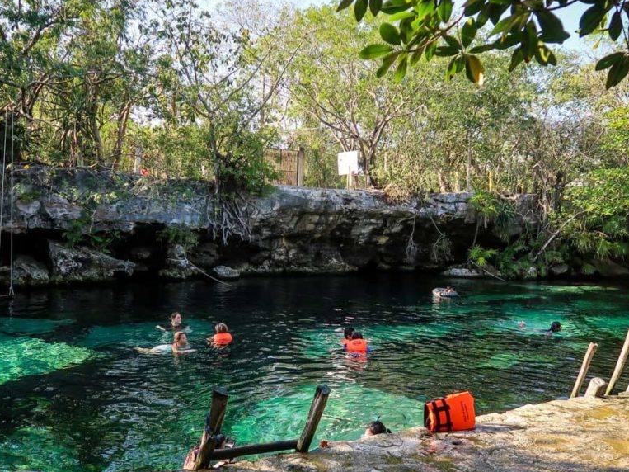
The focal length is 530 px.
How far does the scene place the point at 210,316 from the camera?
15634 mm

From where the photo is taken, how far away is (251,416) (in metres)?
8.23

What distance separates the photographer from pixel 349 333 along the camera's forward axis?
39.9ft

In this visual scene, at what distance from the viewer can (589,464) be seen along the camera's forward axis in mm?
5471

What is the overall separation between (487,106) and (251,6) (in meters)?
13.3

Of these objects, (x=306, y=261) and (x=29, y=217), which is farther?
(x=306, y=261)

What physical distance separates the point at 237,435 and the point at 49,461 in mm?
2412

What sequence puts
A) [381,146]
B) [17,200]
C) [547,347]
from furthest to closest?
[381,146] > [17,200] > [547,347]

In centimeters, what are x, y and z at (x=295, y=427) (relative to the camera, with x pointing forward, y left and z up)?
(791, 28, -282)

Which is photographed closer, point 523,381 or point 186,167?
point 523,381

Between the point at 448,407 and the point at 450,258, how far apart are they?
24.9m

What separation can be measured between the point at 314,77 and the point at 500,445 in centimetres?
2337

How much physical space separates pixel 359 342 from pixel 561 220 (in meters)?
19.0

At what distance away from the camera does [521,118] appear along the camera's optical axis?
27498mm

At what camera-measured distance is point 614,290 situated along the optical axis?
23202 millimetres

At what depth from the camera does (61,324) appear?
13.7 meters

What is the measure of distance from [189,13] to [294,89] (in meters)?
9.02

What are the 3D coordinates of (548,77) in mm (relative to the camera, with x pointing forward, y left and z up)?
(27982, -12109, 8227)

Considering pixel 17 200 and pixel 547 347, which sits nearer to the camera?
pixel 547 347

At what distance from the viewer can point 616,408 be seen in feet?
24.0

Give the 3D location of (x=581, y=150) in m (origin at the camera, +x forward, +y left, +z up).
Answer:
(27.74, -13.65, 4.37)

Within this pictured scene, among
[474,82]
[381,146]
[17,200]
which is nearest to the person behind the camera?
[474,82]

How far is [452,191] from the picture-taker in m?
31.5
